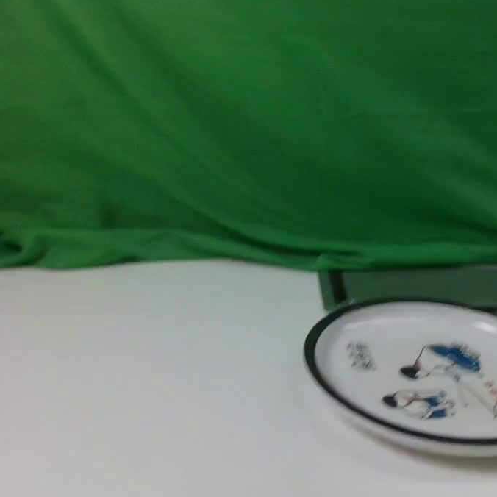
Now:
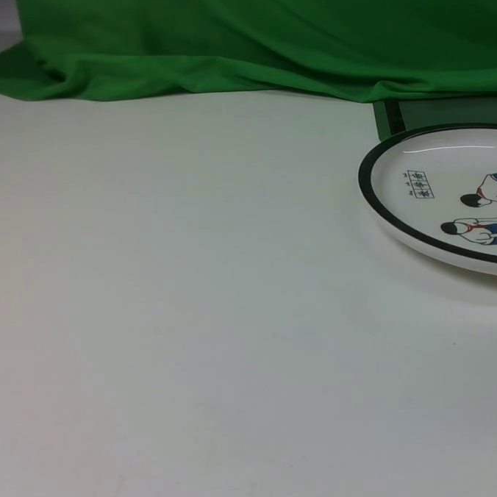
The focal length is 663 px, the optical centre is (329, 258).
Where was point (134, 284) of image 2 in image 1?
[79, 466]
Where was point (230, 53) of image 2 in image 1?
[184, 225]
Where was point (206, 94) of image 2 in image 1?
[160, 263]
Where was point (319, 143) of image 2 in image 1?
[267, 313]
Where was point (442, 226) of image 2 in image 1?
[384, 399]
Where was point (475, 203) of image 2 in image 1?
[413, 375]
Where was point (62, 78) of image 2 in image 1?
[18, 248]
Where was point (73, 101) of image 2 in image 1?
[28, 269]
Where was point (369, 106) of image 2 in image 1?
[314, 274]
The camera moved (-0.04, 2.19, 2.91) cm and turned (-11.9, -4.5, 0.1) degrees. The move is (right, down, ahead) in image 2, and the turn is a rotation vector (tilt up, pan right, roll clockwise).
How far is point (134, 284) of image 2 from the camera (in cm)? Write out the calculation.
In image 1: (79, 466)
Lens distortion: small
Without the rotation = (79, 466) rotated by (11.9, 4.5, -0.1) degrees = (146, 319)
Disparity in y = 319 - 284 = 35 px
Pixels from centre = 319 - 258 = 61 px
Depth = (focal length * move down - pixels from centre * move ahead) / disparity = (663 * 2.19 - 61 * 2.91) / 35 = (1451.97 - 177.51) / 35 = 1274.46 / 35 = 36.4 cm
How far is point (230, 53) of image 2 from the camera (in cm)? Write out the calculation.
In image 1: (184, 225)
Lens distortion: small
Without the rotation = (184, 225) rotated by (11.9, 4.5, -0.1) degrees = (234, 85)
Disparity in y = 85 - 53 = 32 px
Pixels from centre = 85 - 258 = -173 px
Depth = (focal length * move down - pixels from centre * move ahead) / disparity = (663 * 2.19 - (-173) * 2.91) / 32 = (1451.97 - (-503.43)) / 32 = 1955.4 / 32 = 61.1 cm
